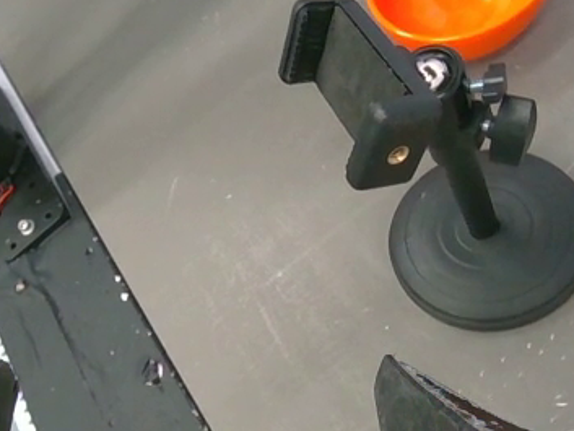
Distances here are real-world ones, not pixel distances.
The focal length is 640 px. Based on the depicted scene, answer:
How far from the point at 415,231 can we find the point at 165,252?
0.605 feet

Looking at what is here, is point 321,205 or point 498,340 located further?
point 321,205

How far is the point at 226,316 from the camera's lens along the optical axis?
1.431 ft

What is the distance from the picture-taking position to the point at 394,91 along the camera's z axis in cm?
22.2

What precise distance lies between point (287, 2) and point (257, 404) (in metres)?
0.319

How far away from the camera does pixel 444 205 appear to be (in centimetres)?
40.1

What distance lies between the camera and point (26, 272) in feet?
1.661

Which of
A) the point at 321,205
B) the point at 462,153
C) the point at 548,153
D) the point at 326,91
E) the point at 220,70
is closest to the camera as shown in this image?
the point at 326,91

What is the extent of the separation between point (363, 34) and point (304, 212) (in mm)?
224

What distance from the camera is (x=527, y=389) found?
0.359 metres

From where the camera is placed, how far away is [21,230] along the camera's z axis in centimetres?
51.9

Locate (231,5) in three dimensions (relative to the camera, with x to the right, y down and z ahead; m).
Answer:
(-0.048, -0.175, 0.553)

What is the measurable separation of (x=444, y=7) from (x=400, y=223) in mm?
149

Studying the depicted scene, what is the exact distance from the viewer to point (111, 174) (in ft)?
1.718

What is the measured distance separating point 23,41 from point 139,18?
13.9cm

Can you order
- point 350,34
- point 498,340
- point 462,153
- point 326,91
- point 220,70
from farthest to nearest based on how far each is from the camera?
point 220,70 → point 498,340 → point 462,153 → point 326,91 → point 350,34

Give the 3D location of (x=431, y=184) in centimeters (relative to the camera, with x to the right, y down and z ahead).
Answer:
(8.8, -1.8, 41.2)

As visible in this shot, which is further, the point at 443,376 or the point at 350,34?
the point at 443,376

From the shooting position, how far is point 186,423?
41.1 cm

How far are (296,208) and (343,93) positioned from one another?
20.7 centimetres

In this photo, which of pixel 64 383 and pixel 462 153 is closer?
pixel 462 153

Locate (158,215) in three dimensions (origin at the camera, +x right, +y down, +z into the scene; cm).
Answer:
(-10.0, 0.0, 49.0)

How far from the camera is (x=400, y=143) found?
0.719 ft
